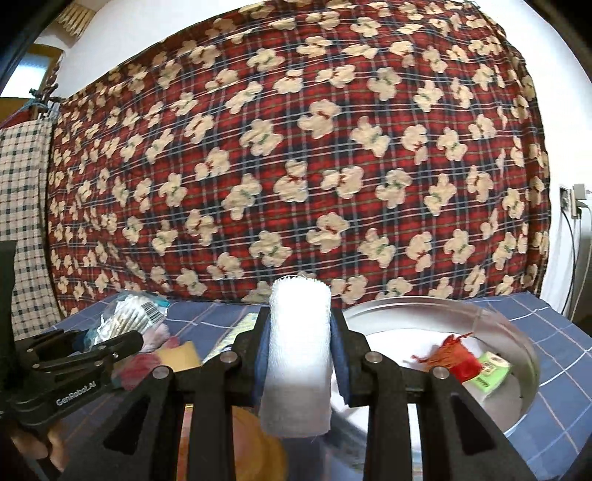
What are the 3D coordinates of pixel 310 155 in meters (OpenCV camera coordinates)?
(0.020, -0.173, 0.370)

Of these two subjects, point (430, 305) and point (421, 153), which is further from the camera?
point (421, 153)

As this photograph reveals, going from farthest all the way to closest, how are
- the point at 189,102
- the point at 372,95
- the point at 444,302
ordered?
the point at 189,102
the point at 372,95
the point at 444,302

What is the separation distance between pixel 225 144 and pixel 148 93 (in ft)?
1.06

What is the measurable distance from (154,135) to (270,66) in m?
0.30

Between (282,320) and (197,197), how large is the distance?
0.38 metres

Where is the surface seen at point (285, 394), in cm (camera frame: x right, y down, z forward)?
(-0.5, 5.8, 8.2)

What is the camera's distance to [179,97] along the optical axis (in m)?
0.38

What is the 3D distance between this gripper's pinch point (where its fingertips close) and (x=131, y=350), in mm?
144

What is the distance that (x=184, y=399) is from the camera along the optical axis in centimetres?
6.0

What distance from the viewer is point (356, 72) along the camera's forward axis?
311 mm

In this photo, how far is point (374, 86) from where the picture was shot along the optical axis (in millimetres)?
319

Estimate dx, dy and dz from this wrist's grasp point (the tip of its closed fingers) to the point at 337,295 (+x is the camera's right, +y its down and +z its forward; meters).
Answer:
(0.077, 0.044, 0.316)

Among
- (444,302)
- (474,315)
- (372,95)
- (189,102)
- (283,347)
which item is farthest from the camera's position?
(189,102)

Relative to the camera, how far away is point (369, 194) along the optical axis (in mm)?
382

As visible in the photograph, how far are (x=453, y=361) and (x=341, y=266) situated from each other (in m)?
0.28

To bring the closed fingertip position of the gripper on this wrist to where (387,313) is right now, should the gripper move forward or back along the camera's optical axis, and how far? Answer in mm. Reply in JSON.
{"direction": "forward", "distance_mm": 194}

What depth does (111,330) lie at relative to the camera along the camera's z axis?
0.15m

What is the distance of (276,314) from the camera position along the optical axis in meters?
0.10

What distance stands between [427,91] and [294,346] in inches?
20.30

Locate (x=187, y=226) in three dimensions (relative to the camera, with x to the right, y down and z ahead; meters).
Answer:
(-0.225, -0.058, 0.421)

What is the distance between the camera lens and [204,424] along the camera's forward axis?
0.141 ft

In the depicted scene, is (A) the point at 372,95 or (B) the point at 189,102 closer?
(A) the point at 372,95

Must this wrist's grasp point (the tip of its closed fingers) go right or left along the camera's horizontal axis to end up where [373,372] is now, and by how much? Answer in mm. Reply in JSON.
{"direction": "right", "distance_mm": 25}

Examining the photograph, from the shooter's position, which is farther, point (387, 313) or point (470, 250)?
point (470, 250)

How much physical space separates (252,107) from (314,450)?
0.51 meters

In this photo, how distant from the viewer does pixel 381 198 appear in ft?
1.25
